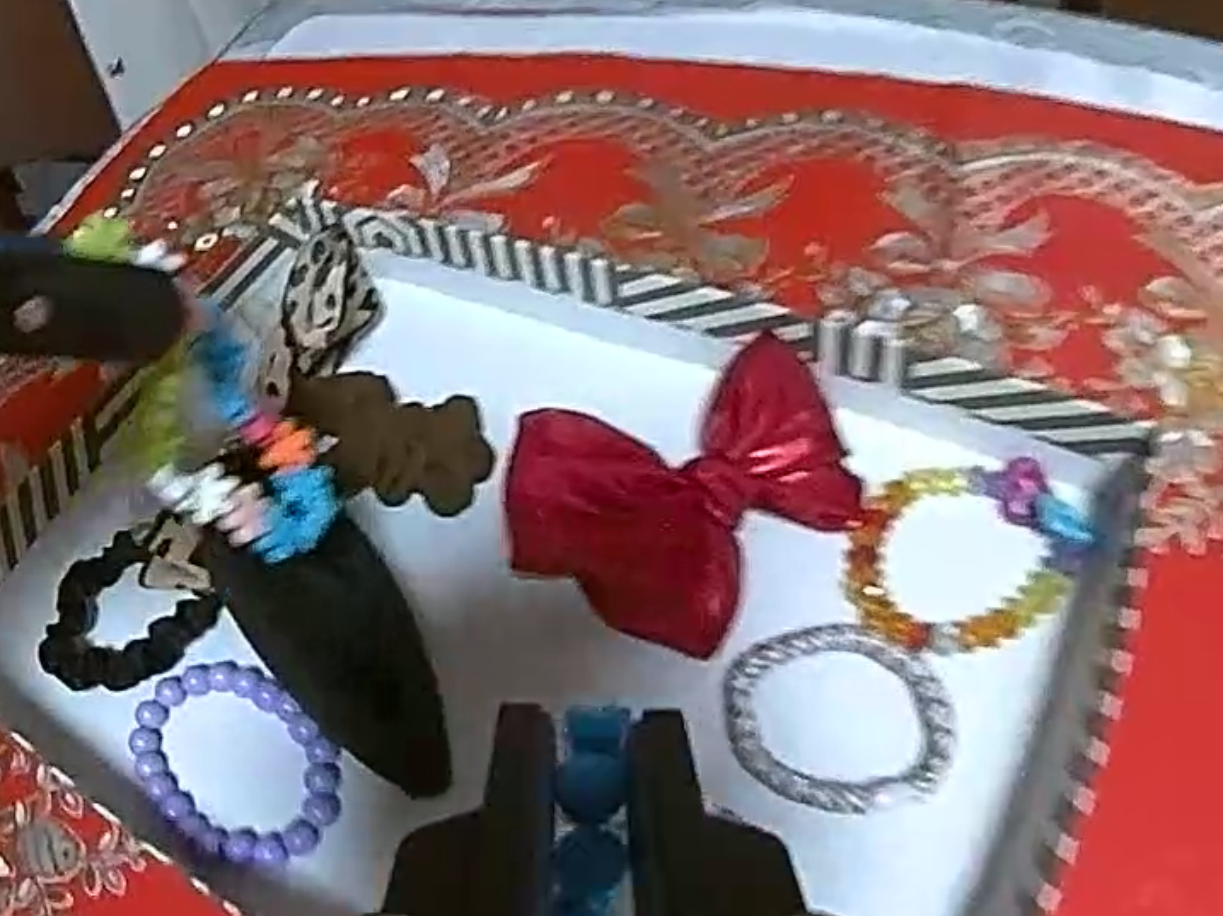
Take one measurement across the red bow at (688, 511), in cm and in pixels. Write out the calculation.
Actual span ~ 10.7 cm
Endpoints: (511, 570), (848, 459)
Apparent span = sqrt((848 - 511)**2 + (570 - 459)**2) = 355 px
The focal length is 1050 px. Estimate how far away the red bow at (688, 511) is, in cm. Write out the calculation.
Distance = focal length * actual span / apparent span = 1050 * 10.7 / 355 = 31.6 cm
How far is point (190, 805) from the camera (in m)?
0.278
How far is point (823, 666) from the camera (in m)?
0.279
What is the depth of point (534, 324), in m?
0.380
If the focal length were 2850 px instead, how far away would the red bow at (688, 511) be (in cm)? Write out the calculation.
Distance = focal length * actual span / apparent span = 2850 * 10.7 / 355 = 85.9 cm
